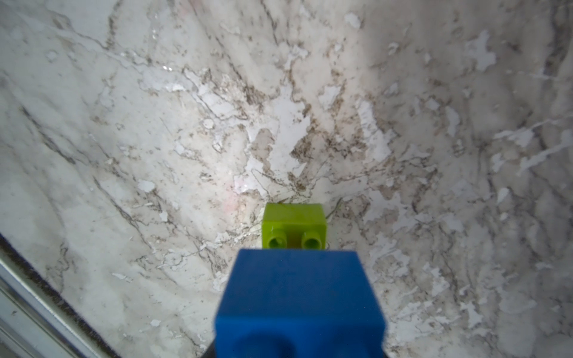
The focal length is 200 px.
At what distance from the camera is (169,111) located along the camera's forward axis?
0.316ft

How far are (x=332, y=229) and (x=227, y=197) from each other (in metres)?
0.062

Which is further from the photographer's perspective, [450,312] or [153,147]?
[450,312]

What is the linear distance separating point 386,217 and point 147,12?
0.480 feet

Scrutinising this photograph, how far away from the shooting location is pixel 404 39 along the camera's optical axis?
0.086 metres

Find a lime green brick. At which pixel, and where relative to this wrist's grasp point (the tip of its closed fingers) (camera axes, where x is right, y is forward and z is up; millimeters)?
[294, 222], offset (2, 0, 31)

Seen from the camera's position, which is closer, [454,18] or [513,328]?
[454,18]

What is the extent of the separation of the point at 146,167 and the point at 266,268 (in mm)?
84

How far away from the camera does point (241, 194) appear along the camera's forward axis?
11.1 centimetres

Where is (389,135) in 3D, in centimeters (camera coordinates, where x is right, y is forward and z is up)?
(5.0, 10.0, 2.0)

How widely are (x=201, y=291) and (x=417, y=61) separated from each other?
17.2 centimetres

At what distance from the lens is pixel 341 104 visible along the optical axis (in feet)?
0.312

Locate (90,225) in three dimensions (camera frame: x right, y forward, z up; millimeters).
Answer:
(-116, 118, -26)

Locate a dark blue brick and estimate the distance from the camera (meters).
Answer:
(299, 303), 0.057 meters

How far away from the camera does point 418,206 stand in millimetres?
113

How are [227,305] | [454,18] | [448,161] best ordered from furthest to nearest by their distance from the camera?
[448,161] > [454,18] > [227,305]

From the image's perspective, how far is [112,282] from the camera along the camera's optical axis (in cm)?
13.2

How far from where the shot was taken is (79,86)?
0.305 feet

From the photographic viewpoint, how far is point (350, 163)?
10.5 cm
